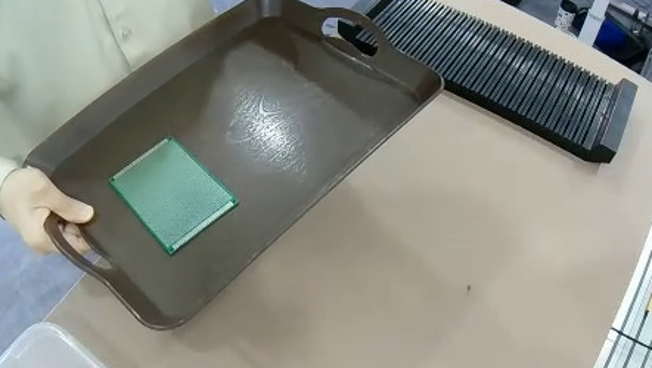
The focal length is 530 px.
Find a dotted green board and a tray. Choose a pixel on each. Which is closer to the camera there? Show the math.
Dotted green board: pixel (176, 197), depth ≈ 51.8 cm
Tray: pixel (272, 99), depth ≈ 57.4 cm
Compare the depths: 51.8 < 57.4
Answer: dotted green board
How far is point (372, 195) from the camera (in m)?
0.696
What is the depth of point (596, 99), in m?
0.758
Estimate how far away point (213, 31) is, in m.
0.608
